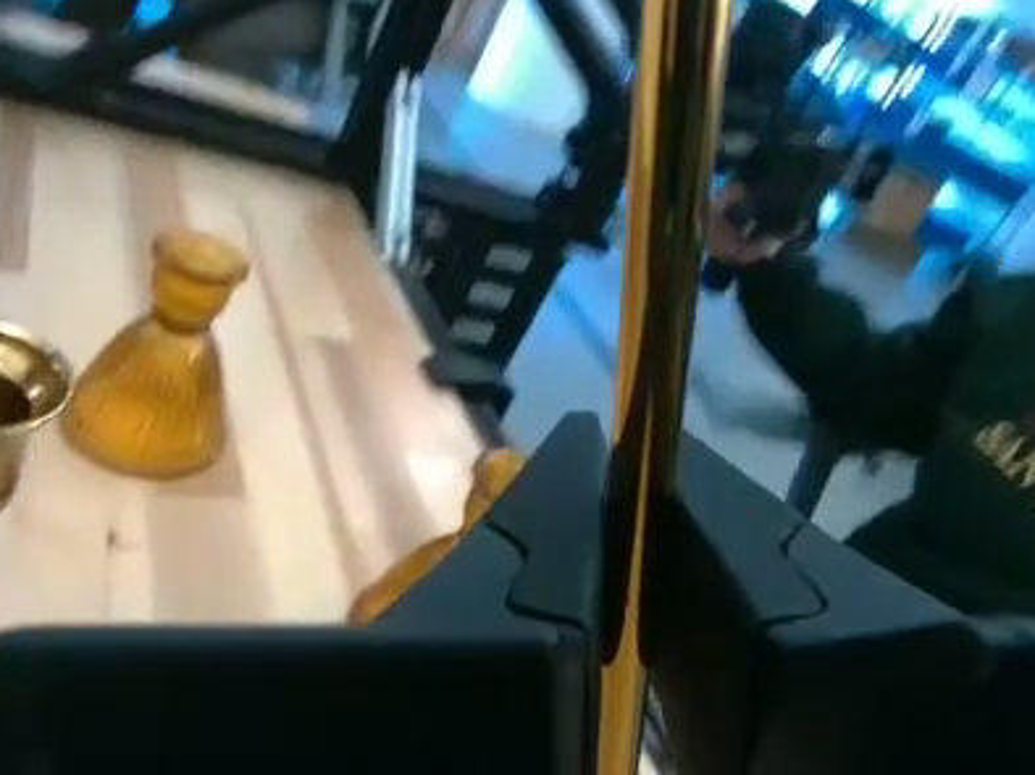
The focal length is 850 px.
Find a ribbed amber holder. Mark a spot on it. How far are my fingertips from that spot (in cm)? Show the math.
Where the fingertips would meet: at (620, 460), depth ≈ 11.0 cm
Ribbed amber holder: at (148, 405), depth ≈ 38.7 cm
Ahead = object depth - fingertip depth = 38.7 - 11.0 = 27.7 cm
Right of the fingertips ≈ -19.0 cm
Down from the fingertips ≈ 2.4 cm
Straight-line distance = √(ahead² + right² + down²) = √(27.7² + (-19.0)² + 2.4²) = 33.7 cm
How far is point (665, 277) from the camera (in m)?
0.076
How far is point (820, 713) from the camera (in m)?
0.050
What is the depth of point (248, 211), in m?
0.659
